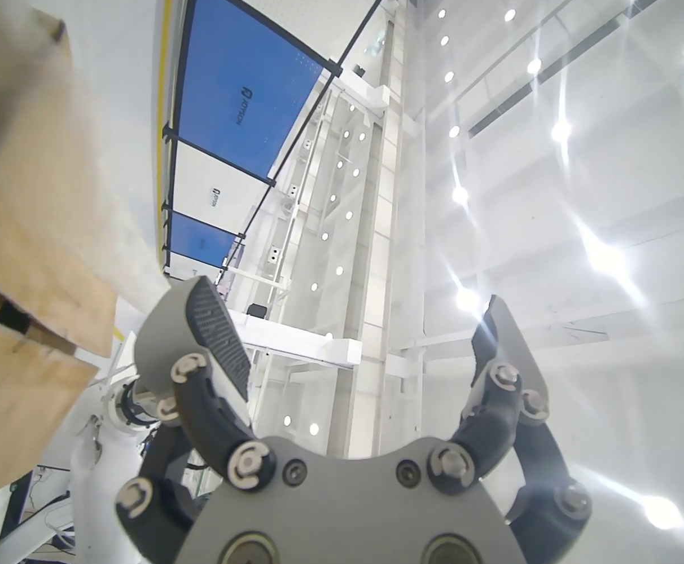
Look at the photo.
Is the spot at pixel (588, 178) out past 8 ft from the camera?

Yes.

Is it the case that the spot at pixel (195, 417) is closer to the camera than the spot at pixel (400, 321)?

Yes.

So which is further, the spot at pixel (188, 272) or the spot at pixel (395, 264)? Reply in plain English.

The spot at pixel (395, 264), by depth.

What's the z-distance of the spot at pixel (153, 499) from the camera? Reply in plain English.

It's roughly 0.2 ft from the lens.

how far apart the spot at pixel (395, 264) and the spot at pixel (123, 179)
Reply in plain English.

Approximately 17.7 ft.

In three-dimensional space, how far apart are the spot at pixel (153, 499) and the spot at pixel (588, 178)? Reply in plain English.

17.3 ft

